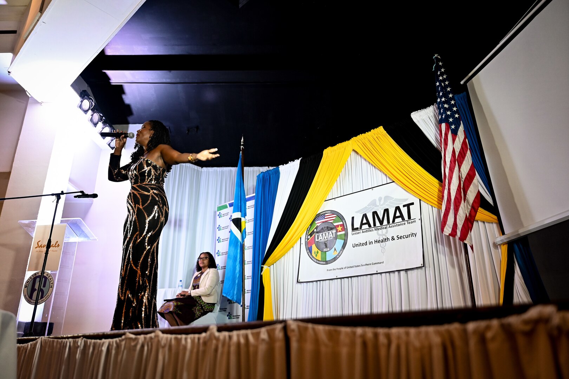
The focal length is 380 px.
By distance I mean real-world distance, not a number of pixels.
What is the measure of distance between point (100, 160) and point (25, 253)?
224 cm

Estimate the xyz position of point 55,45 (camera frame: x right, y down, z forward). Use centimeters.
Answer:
(-232, -146, 381)

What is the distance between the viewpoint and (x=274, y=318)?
4.71m

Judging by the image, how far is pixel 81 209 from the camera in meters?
5.57

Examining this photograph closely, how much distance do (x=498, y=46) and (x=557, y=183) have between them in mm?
1351

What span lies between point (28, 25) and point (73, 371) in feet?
13.4

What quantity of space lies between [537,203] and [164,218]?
8.93 feet

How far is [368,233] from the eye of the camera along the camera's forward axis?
4125 millimetres

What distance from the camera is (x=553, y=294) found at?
258 cm

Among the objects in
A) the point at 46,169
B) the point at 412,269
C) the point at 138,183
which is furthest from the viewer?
the point at 46,169

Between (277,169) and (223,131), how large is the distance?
1.07 m

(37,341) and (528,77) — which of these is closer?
(37,341)

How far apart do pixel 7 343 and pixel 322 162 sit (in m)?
4.24

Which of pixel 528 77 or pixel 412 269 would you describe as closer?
pixel 528 77

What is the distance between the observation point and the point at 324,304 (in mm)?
4312

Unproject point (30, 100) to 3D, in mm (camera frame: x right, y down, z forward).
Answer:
(-3141, -1101, 4648)

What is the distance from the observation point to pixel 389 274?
383 centimetres

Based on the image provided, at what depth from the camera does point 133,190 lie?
2.52 m

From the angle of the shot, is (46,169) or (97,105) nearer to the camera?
(46,169)

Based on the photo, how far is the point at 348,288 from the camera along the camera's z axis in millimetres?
4141

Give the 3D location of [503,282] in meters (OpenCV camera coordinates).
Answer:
(1.75, 0.74, 3.00)

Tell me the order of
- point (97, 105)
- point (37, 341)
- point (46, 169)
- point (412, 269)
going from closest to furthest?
point (37, 341)
point (412, 269)
point (46, 169)
point (97, 105)

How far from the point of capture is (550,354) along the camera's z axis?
24.0 inches
